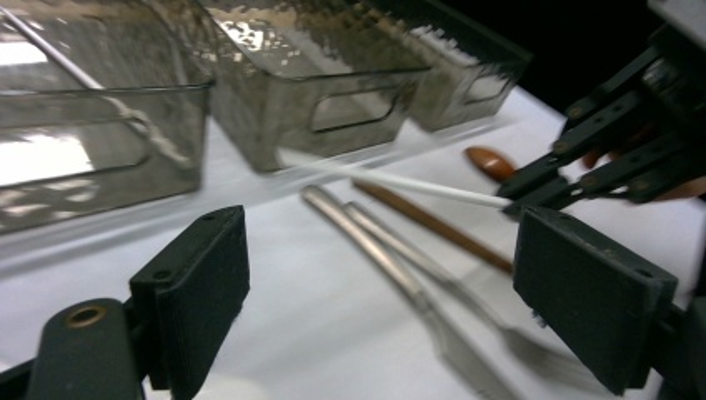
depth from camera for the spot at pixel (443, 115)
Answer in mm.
365 millimetres
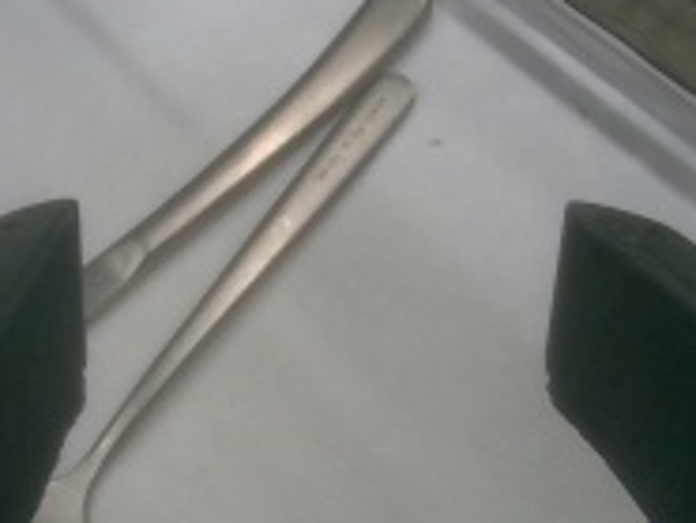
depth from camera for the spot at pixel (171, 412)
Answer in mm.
191 millimetres
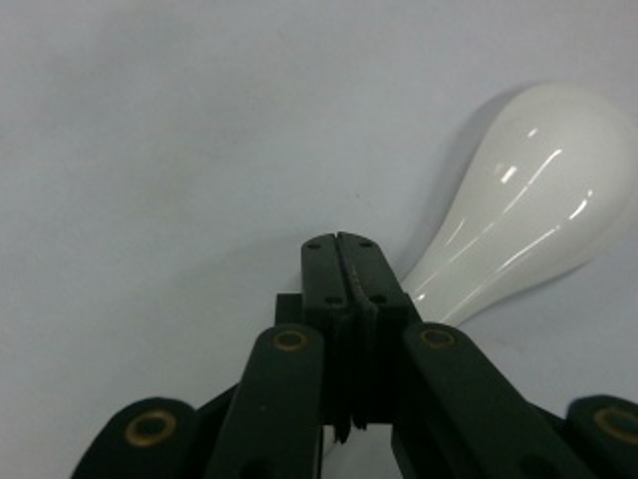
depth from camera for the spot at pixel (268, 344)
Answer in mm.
66 millimetres
